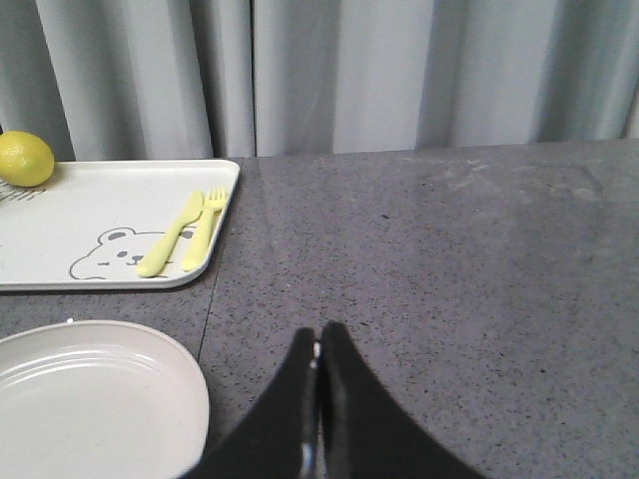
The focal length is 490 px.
**Question:** Quick one: depth of the spot at pixel 542,363? Use centimeters.
**Answer:** 34.0

**Question:** I'd like the distance from the camera to the spot at pixel 158,91. Use centimeters.
**Answer:** 64.6

**Question:** Depth estimate for the spot at pixel 603,174, please. Use centimeters.
**Answer:** 60.3

**Question:** Please estimate how far the spot at pixel 20,210 lies from the spot at pixel 603,174. Use centimeters.
**Answer:** 68.3

**Question:** how far is the spot at pixel 542,363 from the spot at pixel 67,175 in real life
Use centimeters.
**Answer:** 58.0

**Question:** So how far away from us is the spot at pixel 215,50 in this picture? Use centimeters.
**Answer:** 63.4

**Question:** Distance of the spot at pixel 382,170 from the lens? Use centimeters.
**Answer:** 63.5

